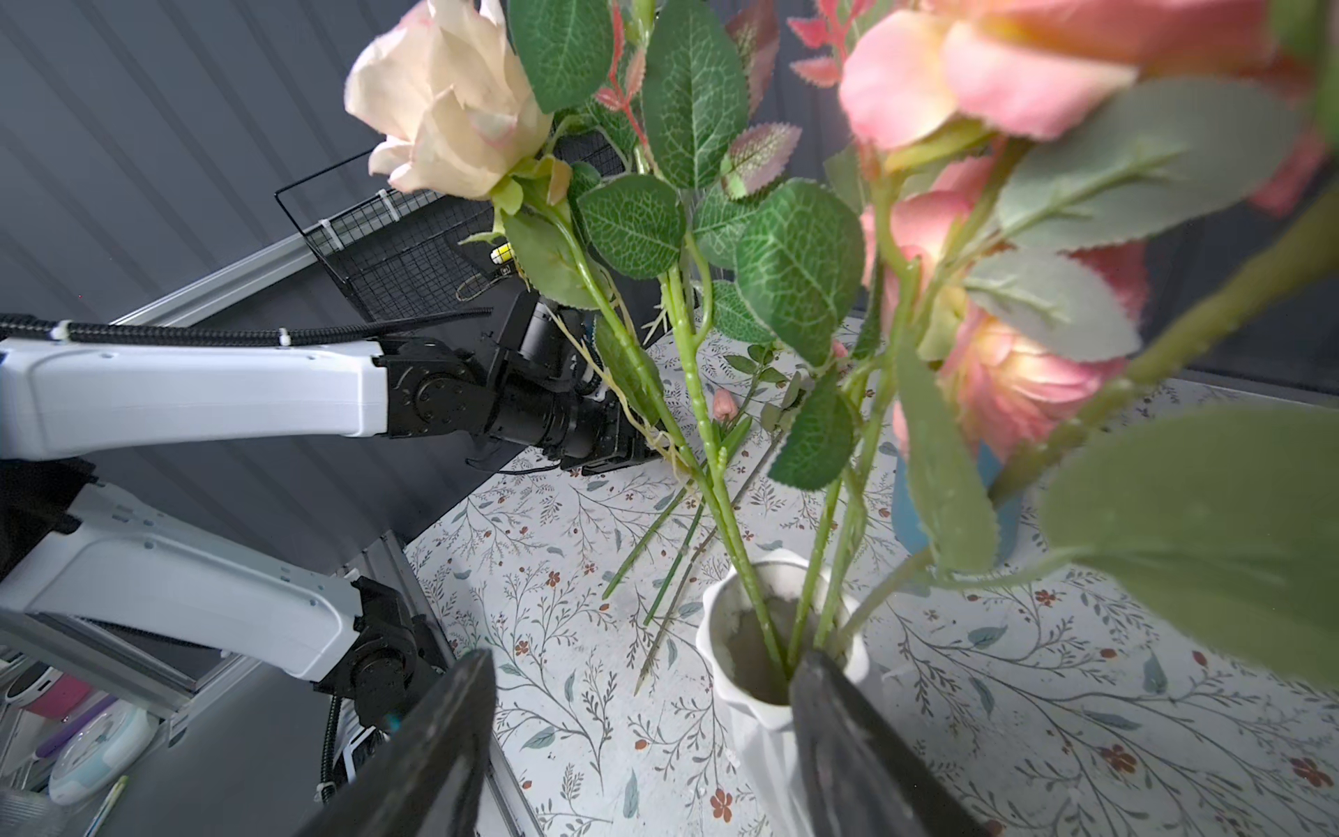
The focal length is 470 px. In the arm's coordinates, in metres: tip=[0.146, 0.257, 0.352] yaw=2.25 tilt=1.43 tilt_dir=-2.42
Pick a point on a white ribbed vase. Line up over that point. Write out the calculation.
White ribbed vase: pixel (752, 716)
Where the gripper would land: below the image
Offset right in the image ≈ 0.011 m
Offset up in the image ≈ 0.036 m
Image right, in the arm's axes = (cos(yaw), sin(yaw)) = (cos(2.25), sin(2.25)) = (-0.628, 0.778)
Image up, in the arm's axes = (-sin(yaw), cos(yaw)) = (-0.778, -0.628)
Move = offset right · image right + offset up · image up = 0.011 · (-0.628, 0.778) + 0.036 · (-0.778, -0.628) = (-0.035, -0.014) m
Goal = tip + move = (0.146, 0.257) + (-0.035, -0.014) = (0.111, 0.243) m
Length of the move = √((-0.035)² + (-0.014)²) = 0.038 m
Already lined up (within 0.02 m)? 0.038 ≥ 0.02, so no
